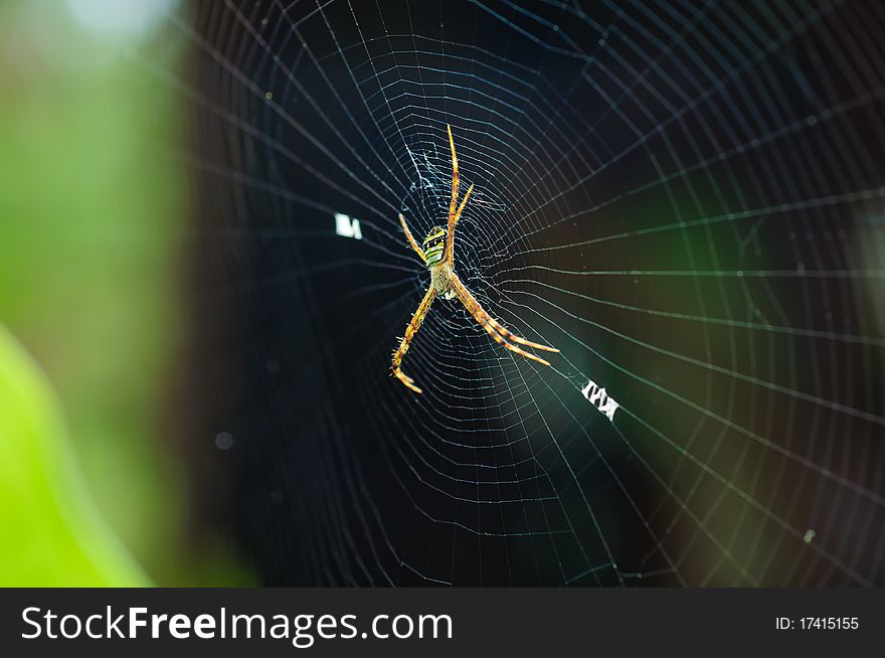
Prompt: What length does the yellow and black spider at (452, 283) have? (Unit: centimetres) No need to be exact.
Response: 4 centimeters

